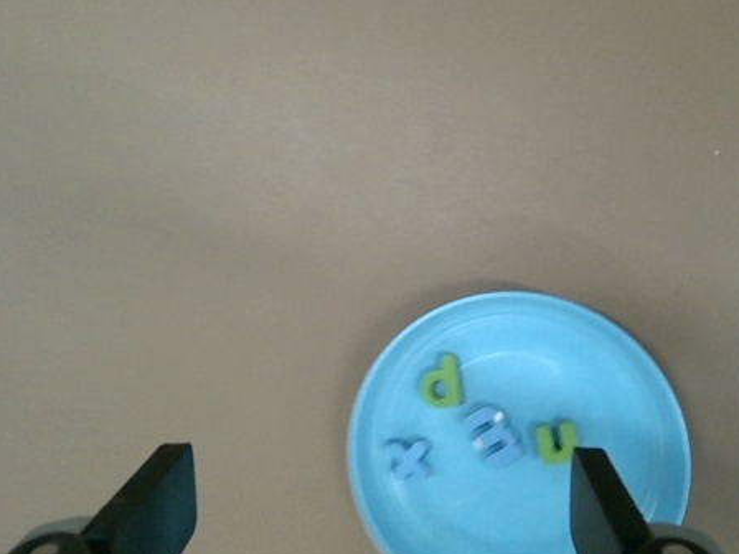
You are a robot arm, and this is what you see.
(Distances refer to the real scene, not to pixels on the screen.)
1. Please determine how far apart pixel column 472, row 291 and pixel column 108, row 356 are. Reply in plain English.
I get 26.3 centimetres.
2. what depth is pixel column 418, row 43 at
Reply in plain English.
40.2 centimetres, roughly.
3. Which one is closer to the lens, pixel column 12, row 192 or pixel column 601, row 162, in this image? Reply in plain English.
That's pixel column 601, row 162.
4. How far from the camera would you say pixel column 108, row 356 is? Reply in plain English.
Its depth is about 47.1 centimetres.
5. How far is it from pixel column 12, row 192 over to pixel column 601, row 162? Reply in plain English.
Straight line: 41.5 centimetres.
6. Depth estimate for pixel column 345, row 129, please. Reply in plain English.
Looks like 41.8 centimetres.
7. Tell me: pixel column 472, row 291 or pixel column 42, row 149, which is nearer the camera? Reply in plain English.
Pixel column 472, row 291 is nearer the lens.
